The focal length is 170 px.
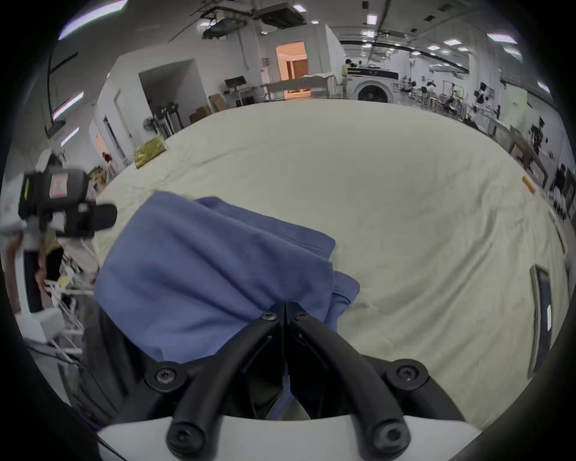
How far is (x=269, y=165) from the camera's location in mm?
257

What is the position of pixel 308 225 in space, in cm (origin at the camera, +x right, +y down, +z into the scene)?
(2.0, -0.6, 16.4)

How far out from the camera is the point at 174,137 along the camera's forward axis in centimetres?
75.2

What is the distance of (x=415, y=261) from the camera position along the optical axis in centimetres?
11.8

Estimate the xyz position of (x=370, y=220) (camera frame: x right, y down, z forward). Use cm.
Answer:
(8.1, -1.1, 15.6)

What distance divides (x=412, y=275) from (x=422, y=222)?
65 millimetres

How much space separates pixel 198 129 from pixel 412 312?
969 mm

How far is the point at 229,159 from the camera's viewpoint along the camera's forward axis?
0.304 metres

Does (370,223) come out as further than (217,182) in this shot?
No

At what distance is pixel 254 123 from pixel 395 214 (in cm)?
53.4

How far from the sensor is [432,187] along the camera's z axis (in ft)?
0.560

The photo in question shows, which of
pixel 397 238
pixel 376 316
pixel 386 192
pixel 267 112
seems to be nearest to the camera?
pixel 376 316

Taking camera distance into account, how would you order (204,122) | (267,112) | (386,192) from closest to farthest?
(386,192), (267,112), (204,122)

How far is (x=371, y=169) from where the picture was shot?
21.2cm

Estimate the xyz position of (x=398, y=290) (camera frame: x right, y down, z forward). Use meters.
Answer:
(0.084, 0.045, 0.108)

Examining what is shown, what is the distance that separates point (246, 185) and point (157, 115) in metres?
4.215

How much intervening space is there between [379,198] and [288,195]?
10.7 cm

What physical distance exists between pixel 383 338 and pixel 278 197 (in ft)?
0.575

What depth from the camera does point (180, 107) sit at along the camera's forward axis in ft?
13.771

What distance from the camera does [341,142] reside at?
0.928 ft

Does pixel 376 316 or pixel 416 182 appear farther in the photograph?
pixel 416 182

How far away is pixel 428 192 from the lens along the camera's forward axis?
166mm

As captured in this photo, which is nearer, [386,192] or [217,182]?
[386,192]
